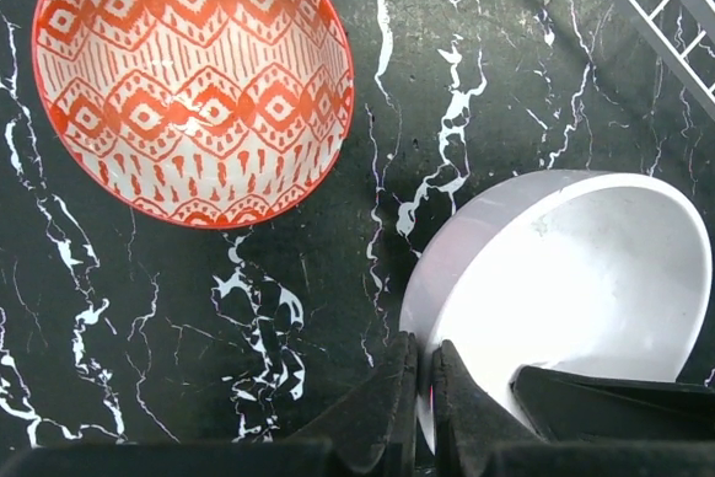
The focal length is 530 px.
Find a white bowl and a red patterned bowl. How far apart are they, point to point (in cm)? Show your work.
White bowl: at (559, 280), depth ≈ 19.8 cm
Red patterned bowl: at (194, 68), depth ≈ 24.4 cm
Offset in the image plane ≈ 18.5 cm
Depth offset = 24.4 - 19.8 = 4.6 cm
Distance = sqrt(offset in the image plane^2 + depth offset^2) = sqrt(18.5^2 + 4.6^2) = 19.1 cm
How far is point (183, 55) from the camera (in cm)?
24.0
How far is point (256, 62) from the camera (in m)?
0.248
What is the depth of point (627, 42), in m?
0.306
